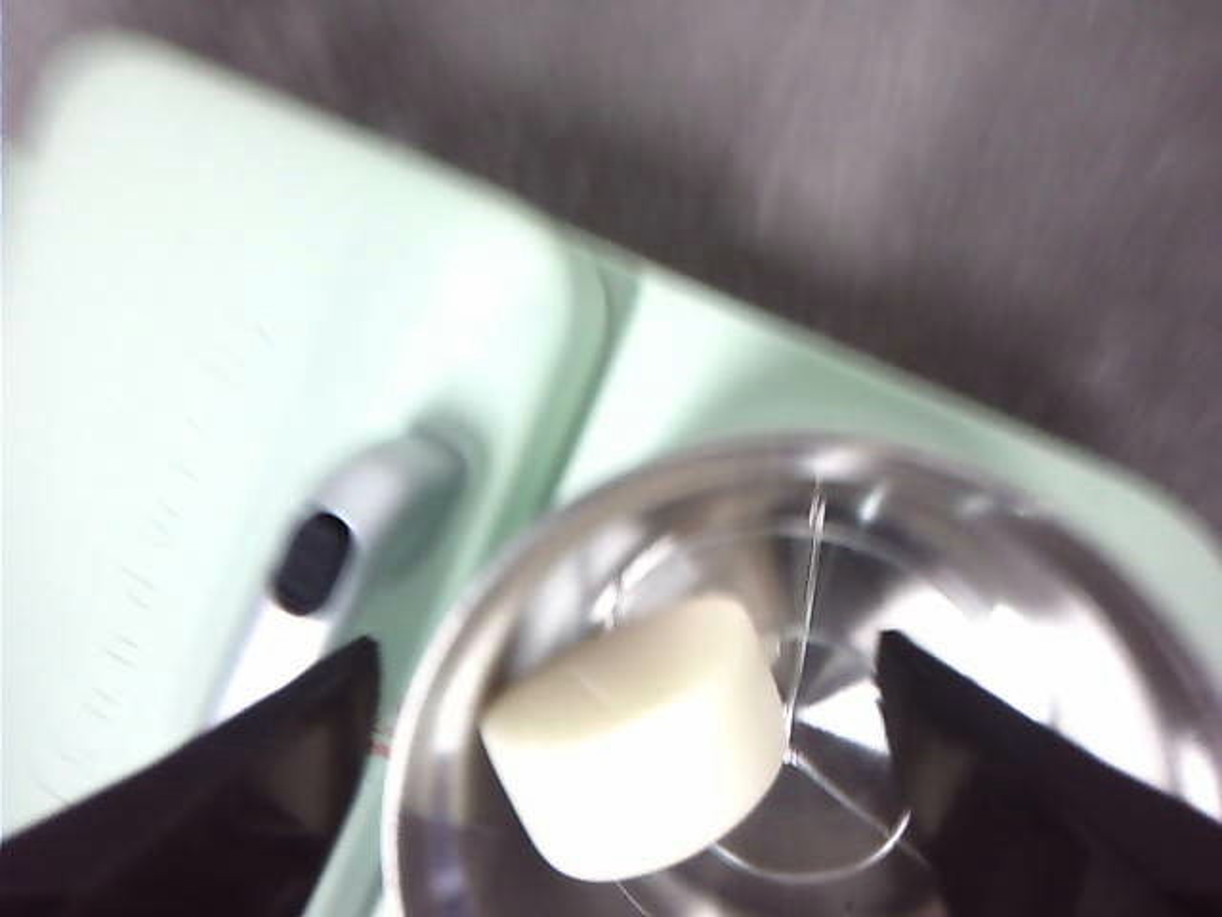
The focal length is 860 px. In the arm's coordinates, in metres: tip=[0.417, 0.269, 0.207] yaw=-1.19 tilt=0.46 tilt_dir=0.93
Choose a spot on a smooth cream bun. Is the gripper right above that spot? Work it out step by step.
Smooth cream bun: at (642, 755)
Going straight down, the gripper lands at: (697, 605)
Gap right in the picture: about -0.007 m
Gap up in the picture: about -0.024 m
Picture right, in the arm's axes = (cos(yaw), sin(yaw)) = (cos(-1.19), sin(-1.19)) = (0.372, -0.928)
Picture up, in the arm's axes = (-sin(yaw), cos(yaw)) = (0.928, 0.372)
Move = gap right * picture right + gap up * picture up = -0.007 * (0.372, -0.928) + (-0.024) * (0.928, 0.372) = (-0.025, -0.002) m
Goal = tip + move = (0.417, 0.269) + (-0.025, -0.002) = (0.392, 0.267) m
Length of the move = sqrt((-0.025)^2 + (-0.002)^2) = 0.025 m
Lined up (within 0.02 m)? 0.025 >= 0.02, so no
